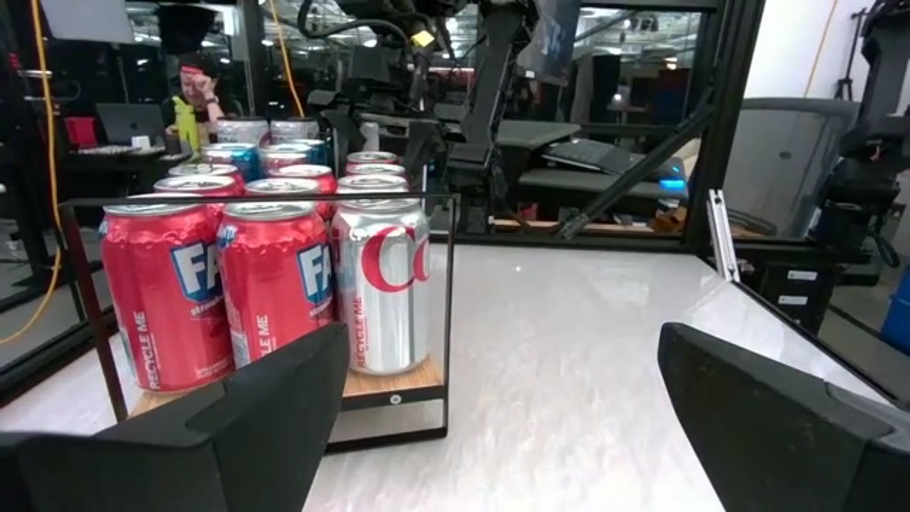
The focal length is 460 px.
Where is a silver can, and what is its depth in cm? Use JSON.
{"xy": [380, 226], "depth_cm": 28.2}
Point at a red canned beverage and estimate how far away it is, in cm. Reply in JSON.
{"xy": [273, 235], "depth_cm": 25.9}
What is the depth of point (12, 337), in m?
2.051
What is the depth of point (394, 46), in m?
0.467
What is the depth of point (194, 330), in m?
0.286
